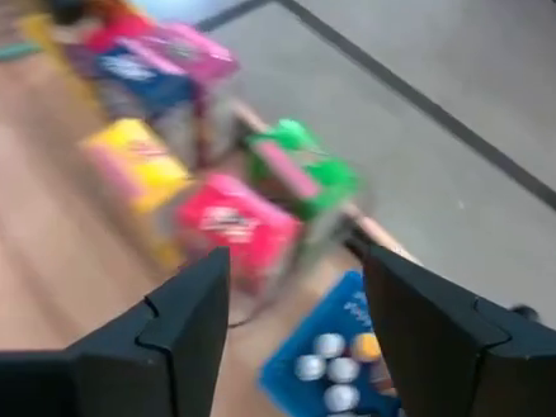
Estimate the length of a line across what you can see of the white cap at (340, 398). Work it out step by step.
Actual span: about 2.5 cm
Opposite edges: (324, 398), (358, 398)
Span in the image = 358 - 324 = 34 px
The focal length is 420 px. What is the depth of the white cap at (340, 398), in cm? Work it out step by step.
Distance from the camera = focal length * actual span / span in the image = 420 * 2.5 / 34 = 30.9 cm
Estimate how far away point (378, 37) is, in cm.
180.6
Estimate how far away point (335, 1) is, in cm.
191.3
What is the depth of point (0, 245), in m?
0.37
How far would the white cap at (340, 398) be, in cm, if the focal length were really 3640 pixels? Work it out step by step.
Distance from the camera = focal length * actual span / span in the image = 3640 * 2.5 / 34 = 267.6 cm
